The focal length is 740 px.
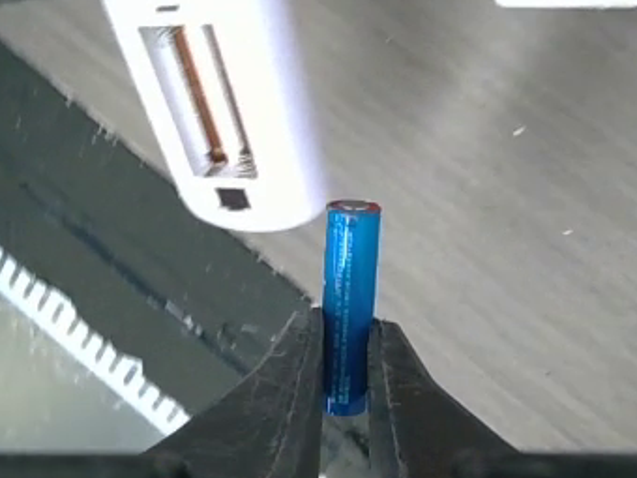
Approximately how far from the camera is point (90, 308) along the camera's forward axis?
419 mm

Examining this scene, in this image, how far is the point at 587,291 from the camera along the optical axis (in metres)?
0.322

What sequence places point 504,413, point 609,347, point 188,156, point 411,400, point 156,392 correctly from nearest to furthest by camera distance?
point 411,400
point 188,156
point 609,347
point 504,413
point 156,392

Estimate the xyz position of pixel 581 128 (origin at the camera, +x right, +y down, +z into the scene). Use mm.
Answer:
(112, -47, 304)

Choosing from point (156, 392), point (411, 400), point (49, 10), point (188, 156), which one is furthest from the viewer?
point (156, 392)

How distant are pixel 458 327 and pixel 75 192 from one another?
0.214 m

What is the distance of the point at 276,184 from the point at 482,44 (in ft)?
0.490

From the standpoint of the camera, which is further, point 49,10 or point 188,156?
point 49,10

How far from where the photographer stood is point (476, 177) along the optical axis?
32.5 cm

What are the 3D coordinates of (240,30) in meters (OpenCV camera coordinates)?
(-0.018, -0.049, 0.174)

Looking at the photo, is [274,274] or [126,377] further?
[126,377]

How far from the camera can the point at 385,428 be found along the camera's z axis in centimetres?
8.7

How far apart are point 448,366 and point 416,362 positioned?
0.256 meters

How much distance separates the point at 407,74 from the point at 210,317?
165mm

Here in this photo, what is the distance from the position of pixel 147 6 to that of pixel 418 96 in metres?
0.173

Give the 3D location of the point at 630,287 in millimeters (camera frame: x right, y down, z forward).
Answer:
(137, 21, 315)

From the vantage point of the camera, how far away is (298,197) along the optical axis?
207 millimetres

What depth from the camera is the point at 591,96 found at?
29.9cm

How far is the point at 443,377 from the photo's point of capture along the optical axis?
35.9cm

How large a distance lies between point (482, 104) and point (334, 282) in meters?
0.201

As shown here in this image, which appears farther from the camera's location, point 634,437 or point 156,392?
point 156,392

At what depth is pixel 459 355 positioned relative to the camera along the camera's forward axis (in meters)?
0.352

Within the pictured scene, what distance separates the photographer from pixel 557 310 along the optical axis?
1.081ft
